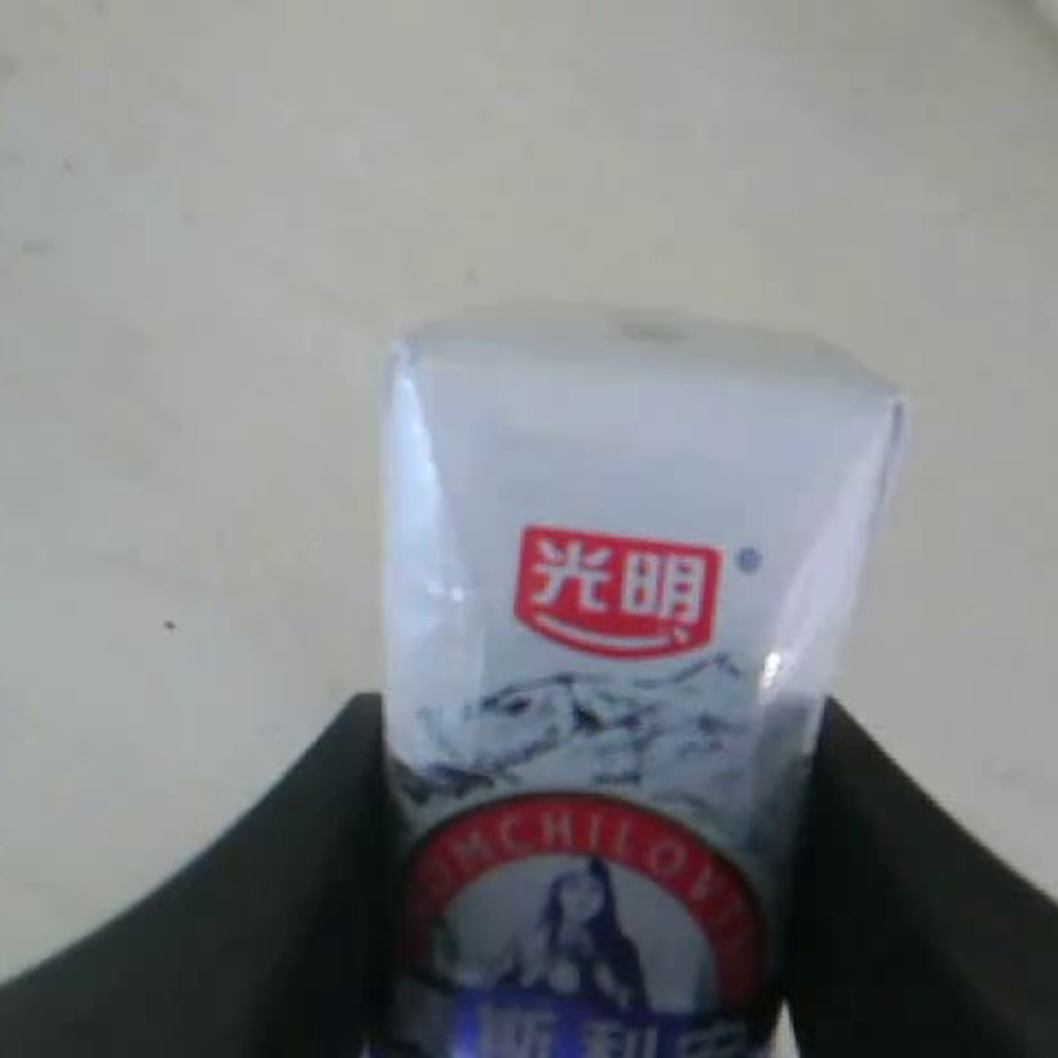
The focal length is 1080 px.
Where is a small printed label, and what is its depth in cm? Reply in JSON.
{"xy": [616, 596], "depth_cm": 8.8}
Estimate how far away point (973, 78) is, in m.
0.18
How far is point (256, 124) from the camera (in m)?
0.18
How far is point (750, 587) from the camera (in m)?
0.09
